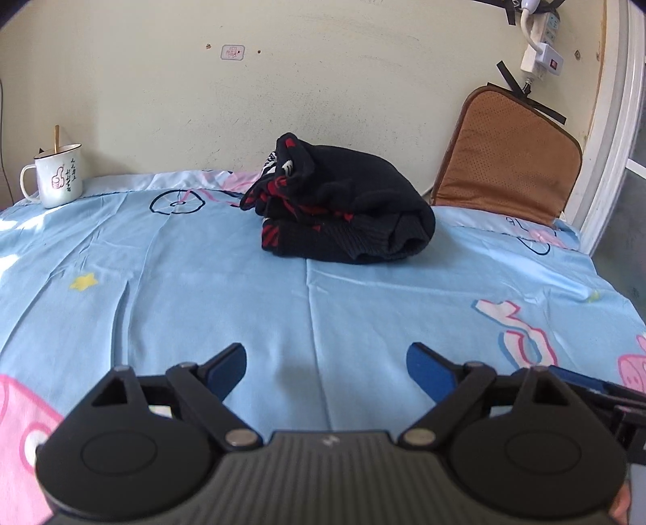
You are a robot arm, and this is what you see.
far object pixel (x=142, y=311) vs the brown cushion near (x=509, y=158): The brown cushion near (x=509, y=158)
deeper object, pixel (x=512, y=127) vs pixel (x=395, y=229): Pixel (x=512, y=127)
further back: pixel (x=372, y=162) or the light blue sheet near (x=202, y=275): Pixel (x=372, y=162)
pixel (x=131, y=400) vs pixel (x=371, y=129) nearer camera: Pixel (x=131, y=400)
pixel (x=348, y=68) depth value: 15.0 inches
